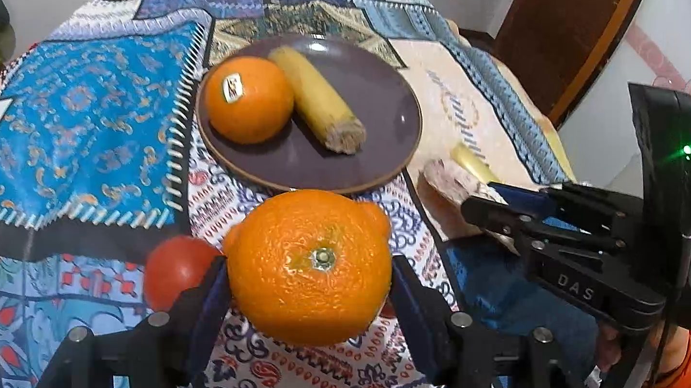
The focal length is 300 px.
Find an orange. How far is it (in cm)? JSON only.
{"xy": [247, 94], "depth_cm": 18.7}
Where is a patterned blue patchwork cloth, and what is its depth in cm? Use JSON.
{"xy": [87, 162], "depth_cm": 18.4}
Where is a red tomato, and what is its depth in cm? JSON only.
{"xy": [178, 264], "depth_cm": 13.2}
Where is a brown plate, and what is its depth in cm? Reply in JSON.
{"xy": [287, 162], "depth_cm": 22.0}
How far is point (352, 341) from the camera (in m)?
0.151
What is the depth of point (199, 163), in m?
0.206
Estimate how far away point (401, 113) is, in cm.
25.2
